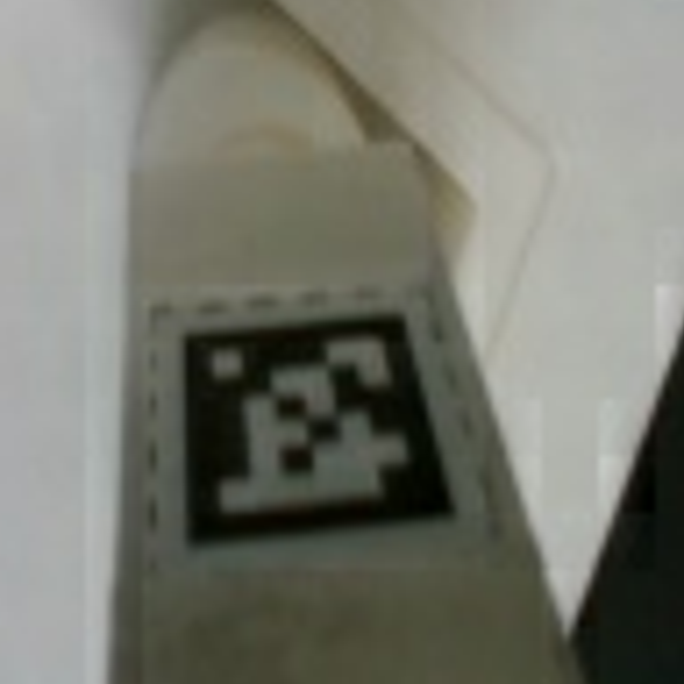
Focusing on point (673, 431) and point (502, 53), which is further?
point (673, 431)

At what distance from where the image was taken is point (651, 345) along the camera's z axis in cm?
14.2

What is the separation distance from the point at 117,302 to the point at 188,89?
2.5 cm

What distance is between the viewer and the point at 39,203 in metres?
0.155

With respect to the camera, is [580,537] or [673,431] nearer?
[580,537]

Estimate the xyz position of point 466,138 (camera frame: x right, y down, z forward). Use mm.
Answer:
(15, -14, 134)

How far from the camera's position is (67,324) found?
0.519ft

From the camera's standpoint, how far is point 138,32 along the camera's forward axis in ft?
0.499

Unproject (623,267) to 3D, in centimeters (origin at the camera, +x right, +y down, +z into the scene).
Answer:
(3.4, -0.5, 14.0)

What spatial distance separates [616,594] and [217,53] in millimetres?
81

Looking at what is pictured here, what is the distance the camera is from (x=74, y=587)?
16.5cm

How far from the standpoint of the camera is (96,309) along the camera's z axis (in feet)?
0.519

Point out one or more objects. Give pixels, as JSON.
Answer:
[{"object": "leg", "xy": [331, 559]}]

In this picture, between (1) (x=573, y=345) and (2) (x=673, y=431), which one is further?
(2) (x=673, y=431)

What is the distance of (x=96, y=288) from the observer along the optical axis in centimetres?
15.8

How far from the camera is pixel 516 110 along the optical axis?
13.4cm

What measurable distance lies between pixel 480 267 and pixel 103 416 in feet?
0.190

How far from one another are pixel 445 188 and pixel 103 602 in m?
0.065
